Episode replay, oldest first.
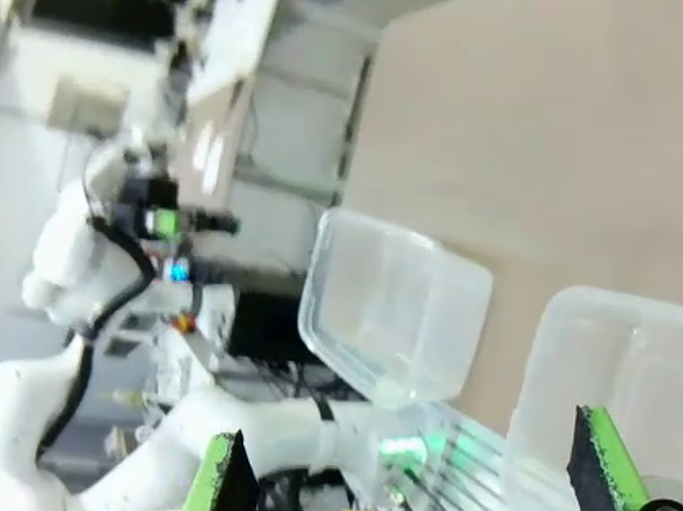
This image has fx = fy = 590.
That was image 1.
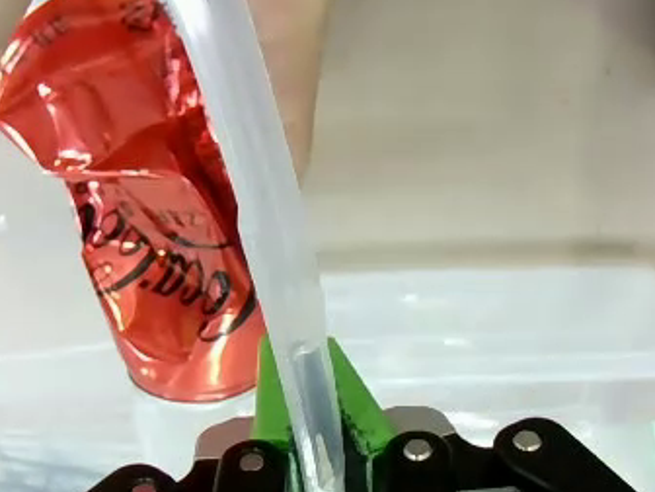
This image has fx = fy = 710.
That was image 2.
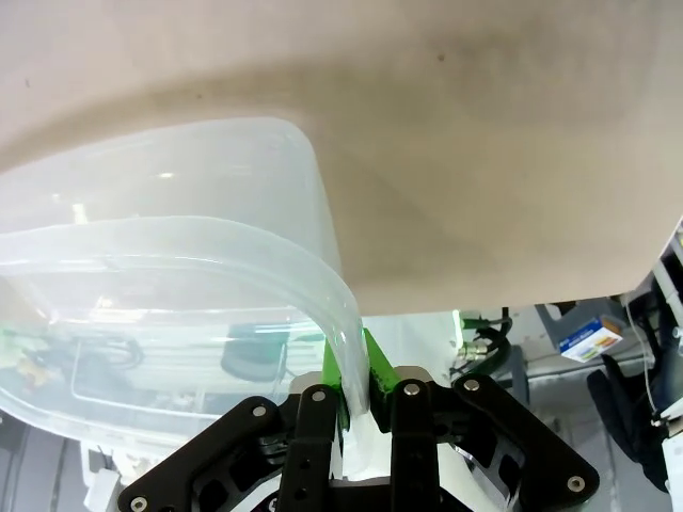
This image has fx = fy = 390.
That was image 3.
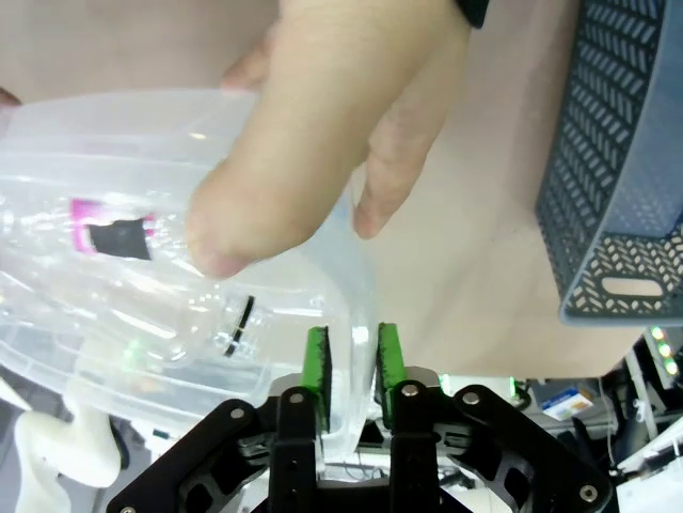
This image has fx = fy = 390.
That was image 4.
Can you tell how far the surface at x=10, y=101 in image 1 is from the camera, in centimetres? 364.2cm
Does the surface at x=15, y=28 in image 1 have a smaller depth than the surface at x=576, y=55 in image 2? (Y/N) N
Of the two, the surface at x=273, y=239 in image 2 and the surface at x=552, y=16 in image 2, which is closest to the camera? the surface at x=273, y=239 in image 2
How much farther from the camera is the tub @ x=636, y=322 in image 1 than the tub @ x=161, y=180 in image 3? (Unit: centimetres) 33.4cm
